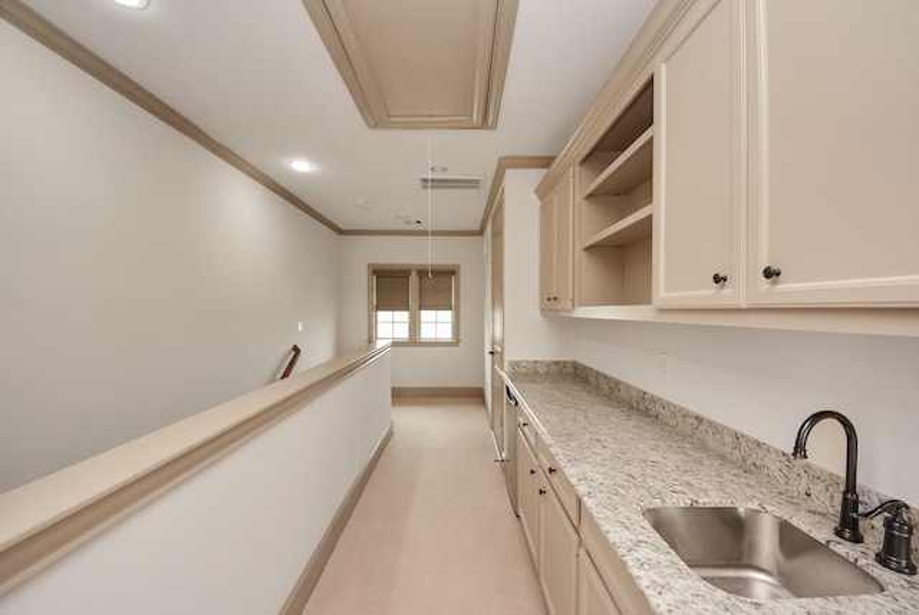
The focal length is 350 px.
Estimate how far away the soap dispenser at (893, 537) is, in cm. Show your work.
Edge pixels: (884, 501), (913, 575)
Physical size ≈ 17.5 cm
Apparent size = √((913 - 884)² + (575 - 501)²) = 79 px
Depth = focal length · physical size / apparent size = 350 · 17.5 / 79 = 77.5 cm
